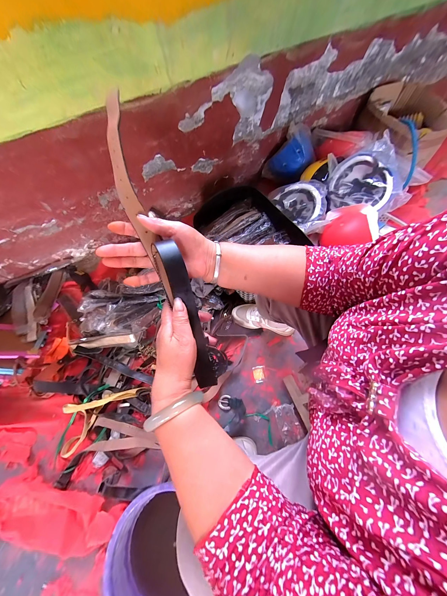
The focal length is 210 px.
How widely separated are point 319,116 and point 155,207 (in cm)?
89.4

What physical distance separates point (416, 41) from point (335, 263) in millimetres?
1395

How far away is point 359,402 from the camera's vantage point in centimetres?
22.4

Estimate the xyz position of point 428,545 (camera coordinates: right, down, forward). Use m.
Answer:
(0.137, 0.164, 0.146)

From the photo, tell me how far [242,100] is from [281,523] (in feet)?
3.617

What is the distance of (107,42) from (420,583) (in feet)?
3.250

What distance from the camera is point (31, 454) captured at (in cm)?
72.6

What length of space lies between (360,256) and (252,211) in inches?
28.79

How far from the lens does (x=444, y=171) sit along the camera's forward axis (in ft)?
3.563

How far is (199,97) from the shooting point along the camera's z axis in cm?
68.7

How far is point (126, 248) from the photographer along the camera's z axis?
29.9cm

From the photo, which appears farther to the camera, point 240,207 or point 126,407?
point 240,207

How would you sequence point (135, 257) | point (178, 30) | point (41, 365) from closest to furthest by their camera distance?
point (135, 257) → point (178, 30) → point (41, 365)

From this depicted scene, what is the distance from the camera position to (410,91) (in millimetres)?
974

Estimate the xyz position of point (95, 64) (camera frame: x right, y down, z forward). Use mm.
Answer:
(-326, -599, 518)

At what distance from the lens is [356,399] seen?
0.226m

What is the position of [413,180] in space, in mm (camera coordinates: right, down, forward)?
(803, -500, 852)

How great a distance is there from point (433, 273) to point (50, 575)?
1118 mm

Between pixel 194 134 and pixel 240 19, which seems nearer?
pixel 240 19

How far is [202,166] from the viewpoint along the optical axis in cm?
89.6

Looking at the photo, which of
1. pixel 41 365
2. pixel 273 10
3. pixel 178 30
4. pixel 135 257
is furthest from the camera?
pixel 41 365

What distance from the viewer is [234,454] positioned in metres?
0.252

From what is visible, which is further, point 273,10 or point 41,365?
point 41,365
